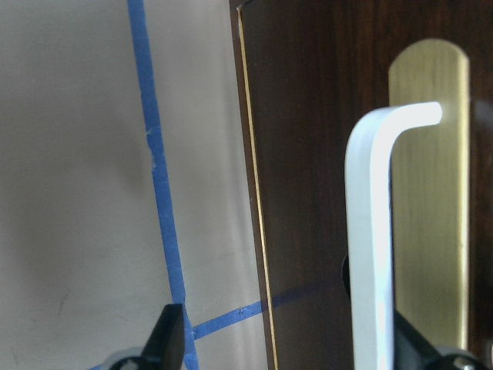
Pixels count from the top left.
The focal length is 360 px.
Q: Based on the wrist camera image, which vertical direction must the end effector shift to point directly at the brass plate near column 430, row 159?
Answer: Up.
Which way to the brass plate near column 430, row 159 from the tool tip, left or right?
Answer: Right.
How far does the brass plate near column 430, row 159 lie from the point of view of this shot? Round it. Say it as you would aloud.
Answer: Thirteen centimetres.
